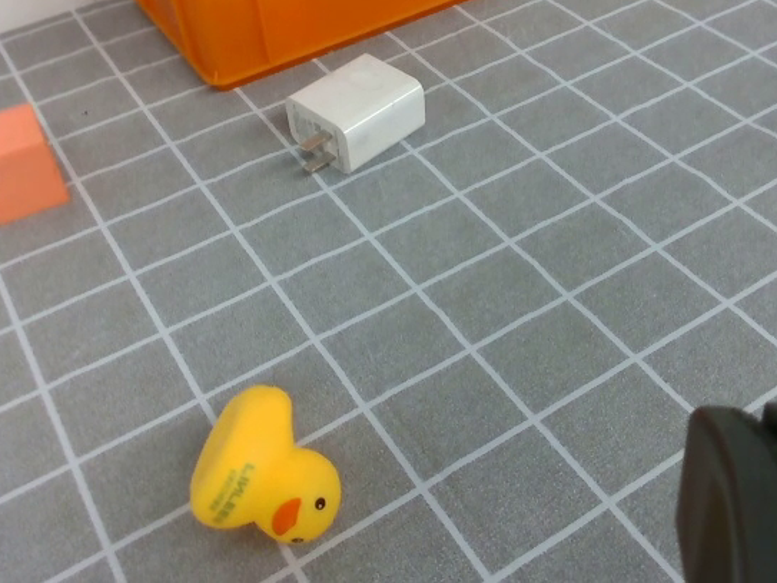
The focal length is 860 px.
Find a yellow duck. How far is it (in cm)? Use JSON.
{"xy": [265, 482], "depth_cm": 26.3}
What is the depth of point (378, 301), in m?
0.361
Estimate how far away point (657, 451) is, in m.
0.304
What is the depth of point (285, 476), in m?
0.268
